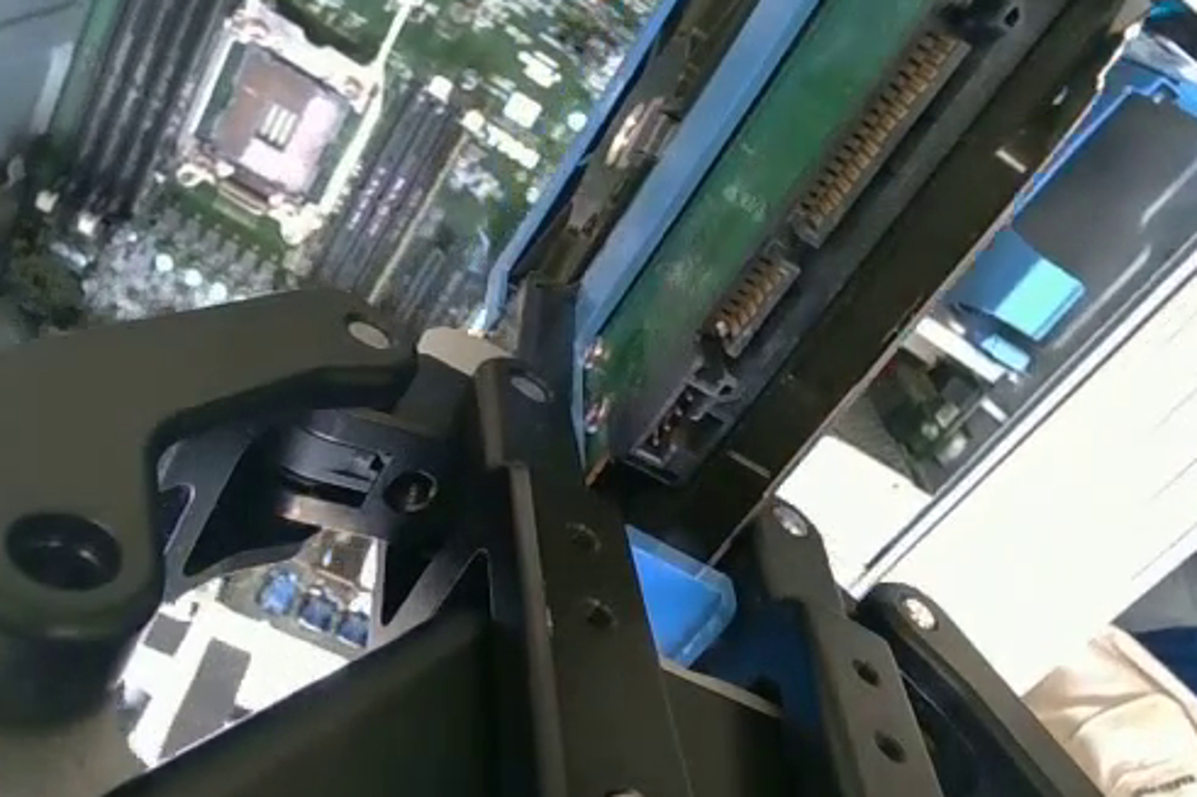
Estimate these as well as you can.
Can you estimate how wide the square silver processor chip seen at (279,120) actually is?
1.9 inches.

